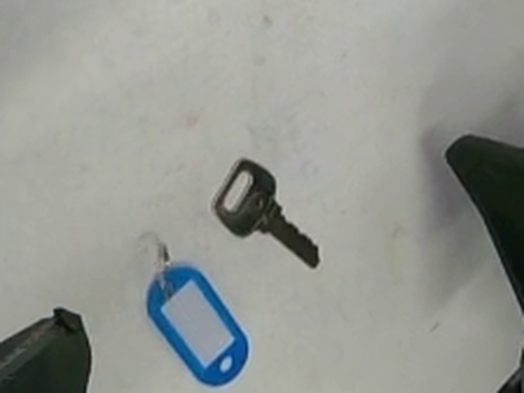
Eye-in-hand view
> If the screen darkens row by row starting at the top, which of the small silver key at (253, 214) or the blue tag at (185, 307) goes dark first?
A: the small silver key B: the blue tag
A
> In a coordinate system for this image where y increases upward, would the small silver key at (253, 214) get a higher y value than the blue tag at (185, 307)?
A: yes B: no
A
